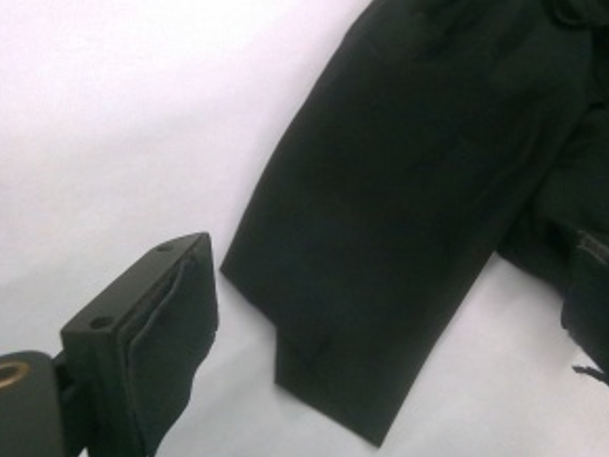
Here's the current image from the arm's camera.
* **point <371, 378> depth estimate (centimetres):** 15.0
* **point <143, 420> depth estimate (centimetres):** 7.0
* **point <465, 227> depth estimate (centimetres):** 17.9
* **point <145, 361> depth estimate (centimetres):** 7.0
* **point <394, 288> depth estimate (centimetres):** 16.6
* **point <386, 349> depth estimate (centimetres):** 15.5
